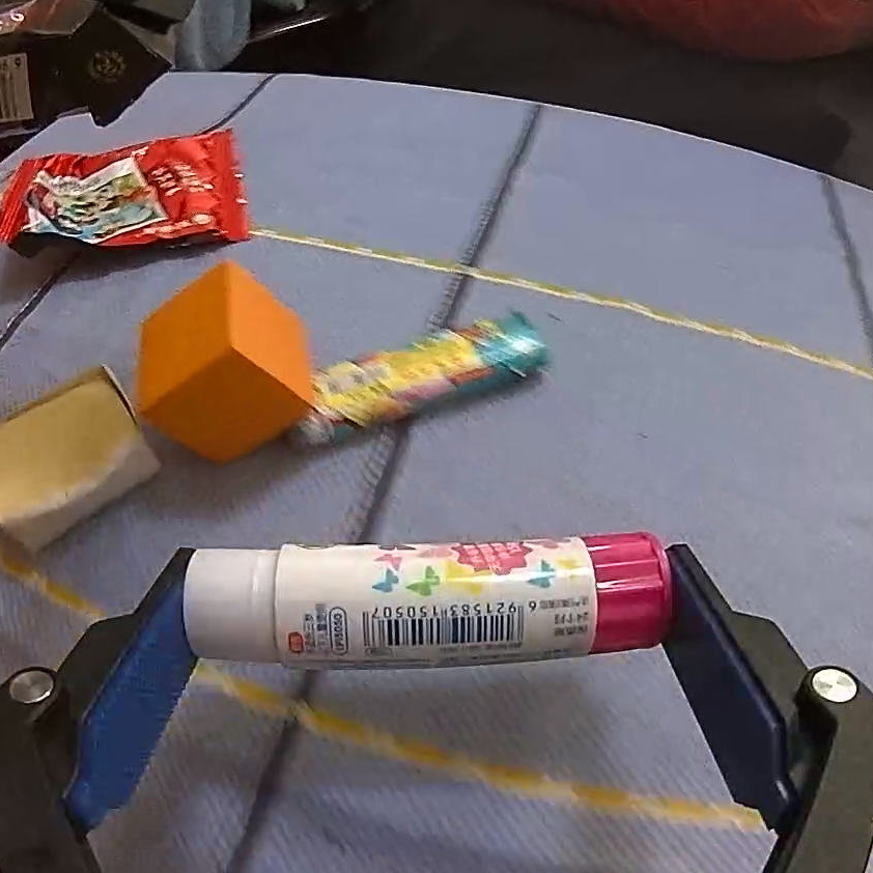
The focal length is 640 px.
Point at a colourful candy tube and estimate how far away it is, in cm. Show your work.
Position in the image: (427, 371)
Endpoints: (309, 412), (540, 339)
Size in the image = √((540 − 309)² + (412 − 339)²) = 242 px
Real size ≈ 7.2 cm
Distance from the camera = focal length × real size / size in the image = 640 × 7.2 / 242 = 19.0 cm
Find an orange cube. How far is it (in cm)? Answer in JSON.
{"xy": [223, 376], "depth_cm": 14.7}
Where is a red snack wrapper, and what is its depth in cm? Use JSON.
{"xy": [124, 189], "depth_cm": 25.6}
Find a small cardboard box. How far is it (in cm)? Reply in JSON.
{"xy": [58, 459], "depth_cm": 15.6}
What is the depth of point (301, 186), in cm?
27.1
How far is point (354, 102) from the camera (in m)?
0.327
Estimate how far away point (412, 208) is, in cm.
25.6
